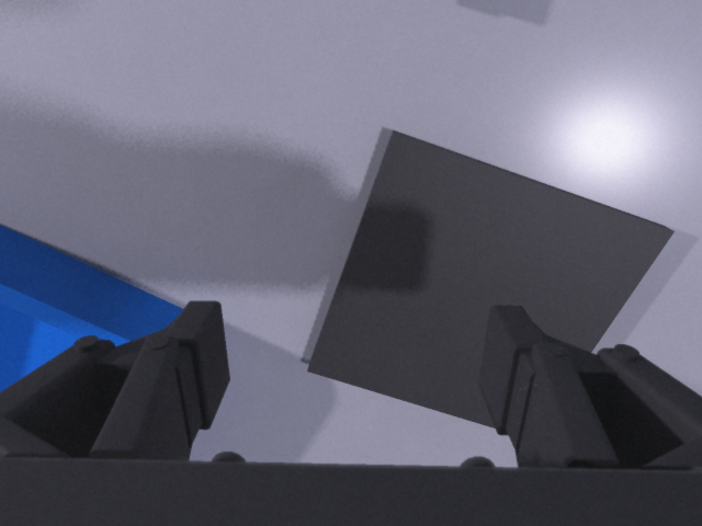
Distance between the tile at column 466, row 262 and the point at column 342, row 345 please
5.9 cm
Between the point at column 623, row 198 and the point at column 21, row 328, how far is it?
24.2 cm
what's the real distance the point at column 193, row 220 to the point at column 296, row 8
8.1 cm
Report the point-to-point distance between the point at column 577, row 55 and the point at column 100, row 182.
16.7 cm
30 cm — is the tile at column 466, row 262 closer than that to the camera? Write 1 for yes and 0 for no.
1
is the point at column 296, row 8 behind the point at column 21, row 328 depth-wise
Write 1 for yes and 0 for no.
0
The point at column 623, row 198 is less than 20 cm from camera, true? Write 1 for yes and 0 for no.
1
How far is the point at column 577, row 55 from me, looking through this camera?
13.6 cm
